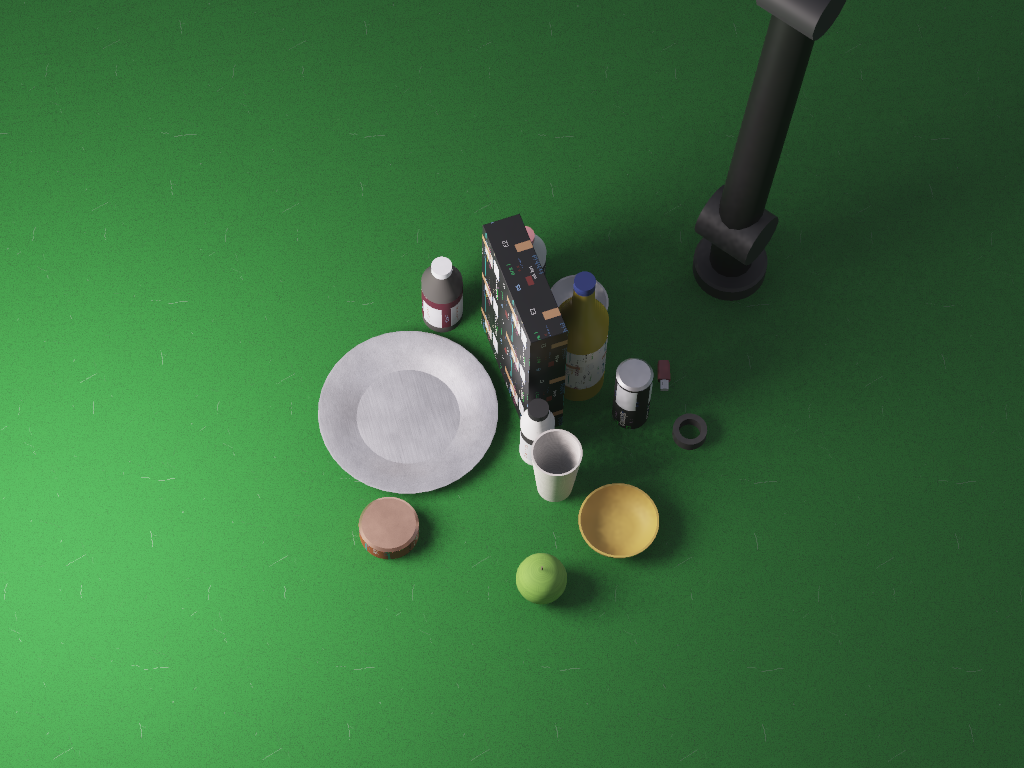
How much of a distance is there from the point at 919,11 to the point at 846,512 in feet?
2.833

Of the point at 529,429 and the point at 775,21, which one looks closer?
the point at 775,21

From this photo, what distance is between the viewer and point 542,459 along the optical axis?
4159 mm

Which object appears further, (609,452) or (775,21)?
(609,452)

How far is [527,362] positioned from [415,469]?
277mm

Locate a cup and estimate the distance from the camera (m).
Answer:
(556, 463), 4.183 m

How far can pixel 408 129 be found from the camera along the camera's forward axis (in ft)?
14.600

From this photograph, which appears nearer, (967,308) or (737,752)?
(737,752)

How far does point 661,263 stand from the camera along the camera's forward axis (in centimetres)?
435.5

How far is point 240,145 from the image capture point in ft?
14.547

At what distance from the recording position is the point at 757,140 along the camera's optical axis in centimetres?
401.4

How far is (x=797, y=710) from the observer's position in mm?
4051

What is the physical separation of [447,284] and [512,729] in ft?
2.118

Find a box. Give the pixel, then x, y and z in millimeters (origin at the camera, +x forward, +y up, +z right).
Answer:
(522, 317), at (3976, 90, 14)

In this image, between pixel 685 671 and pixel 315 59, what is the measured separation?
113.5 cm

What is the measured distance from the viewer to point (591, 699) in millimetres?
4054

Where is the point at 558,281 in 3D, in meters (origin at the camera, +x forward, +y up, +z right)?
(4.316, 0.151, 0.069)

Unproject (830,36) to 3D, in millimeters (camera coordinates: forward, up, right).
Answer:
(4533, 538, 493)

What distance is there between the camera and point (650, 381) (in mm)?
4122
